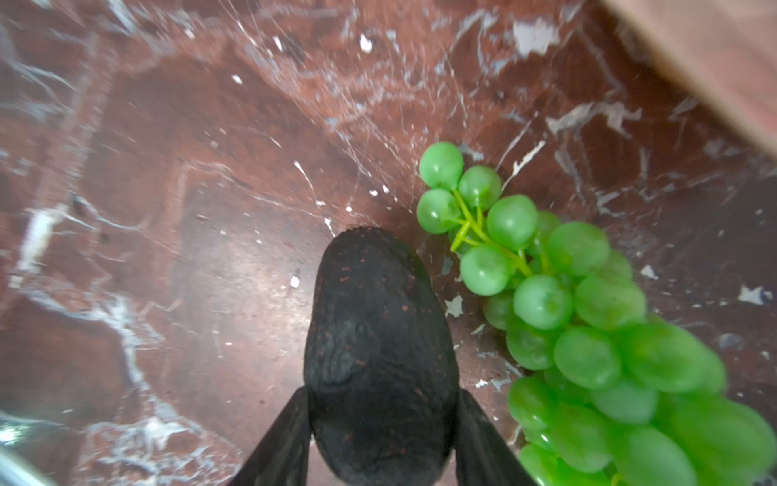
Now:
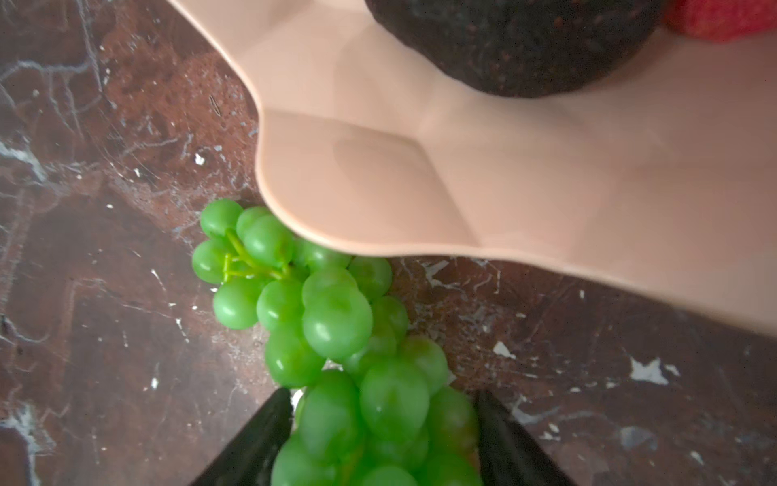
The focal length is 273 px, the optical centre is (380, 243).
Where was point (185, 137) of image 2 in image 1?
[348, 11]
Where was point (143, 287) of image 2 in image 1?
[283, 180]
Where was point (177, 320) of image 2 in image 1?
[327, 220]
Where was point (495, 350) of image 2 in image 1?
[643, 272]
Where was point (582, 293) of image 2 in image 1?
[721, 232]
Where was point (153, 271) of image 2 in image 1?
[297, 164]
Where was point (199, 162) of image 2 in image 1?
[365, 46]
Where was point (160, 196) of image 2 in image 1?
[310, 79]
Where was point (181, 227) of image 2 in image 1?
[337, 119]
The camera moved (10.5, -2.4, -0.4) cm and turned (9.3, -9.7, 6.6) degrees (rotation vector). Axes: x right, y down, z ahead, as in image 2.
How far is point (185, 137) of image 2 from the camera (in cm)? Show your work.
Match in image 1: (348, 11)
Lens distortion: small, but non-square pixels can throw off triangulation
Depth ≈ 15.0 cm
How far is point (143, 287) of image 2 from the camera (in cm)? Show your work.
Match in image 1: (283, 180)
Lens distortion: small
With the camera's turn undone = (283, 180) rotated by (-9.3, 9.7, -6.6) degrees = (330, 235)
Parallax in x = 330 − 143 = 187 px
Pixels from centre = 330 − 380 = -50 px
Depth = (focal length × move right − pixels from centre × move ahead) ÷ parallax = (273 × 10.5 − (-50) × (-0.4)) ÷ 187 = (2866.5 − 20) ÷ 187 = 2846.5 ÷ 187 = 15.2 cm
